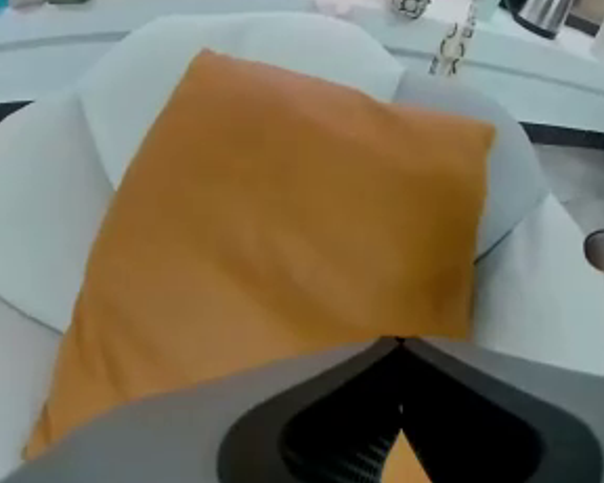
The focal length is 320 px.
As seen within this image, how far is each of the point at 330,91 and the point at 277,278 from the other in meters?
0.205

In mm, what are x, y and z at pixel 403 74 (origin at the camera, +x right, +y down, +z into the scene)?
(137, -241, 398)

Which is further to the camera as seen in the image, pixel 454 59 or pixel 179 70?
pixel 454 59

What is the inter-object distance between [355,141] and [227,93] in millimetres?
156

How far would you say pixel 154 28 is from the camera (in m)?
0.413

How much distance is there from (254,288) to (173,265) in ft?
0.241

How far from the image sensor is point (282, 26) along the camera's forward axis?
1.342 ft

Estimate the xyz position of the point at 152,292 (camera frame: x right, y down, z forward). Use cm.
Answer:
(-12.6, 4.4, 27.4)

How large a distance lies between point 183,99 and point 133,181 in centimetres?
10.6

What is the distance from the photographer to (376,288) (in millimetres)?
266

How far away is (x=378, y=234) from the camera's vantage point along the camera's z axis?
0.899 ft

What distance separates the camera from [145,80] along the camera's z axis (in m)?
0.399

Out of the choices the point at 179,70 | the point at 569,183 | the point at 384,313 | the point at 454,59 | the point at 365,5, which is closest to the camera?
the point at 384,313

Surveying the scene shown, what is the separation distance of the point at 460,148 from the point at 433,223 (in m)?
0.096

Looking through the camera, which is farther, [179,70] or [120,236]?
[179,70]

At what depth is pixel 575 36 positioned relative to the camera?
2.155ft

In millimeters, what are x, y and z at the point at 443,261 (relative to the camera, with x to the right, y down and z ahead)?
(132, 22, 280)

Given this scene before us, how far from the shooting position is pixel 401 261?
10.70 inches

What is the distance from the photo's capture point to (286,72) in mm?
347

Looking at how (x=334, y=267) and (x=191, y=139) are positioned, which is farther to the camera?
(x=191, y=139)

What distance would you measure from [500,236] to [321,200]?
24.3 cm

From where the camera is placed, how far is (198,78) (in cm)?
35.1

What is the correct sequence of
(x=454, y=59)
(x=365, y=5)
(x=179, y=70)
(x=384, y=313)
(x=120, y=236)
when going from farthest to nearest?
(x=454, y=59) > (x=365, y=5) > (x=179, y=70) > (x=120, y=236) > (x=384, y=313)
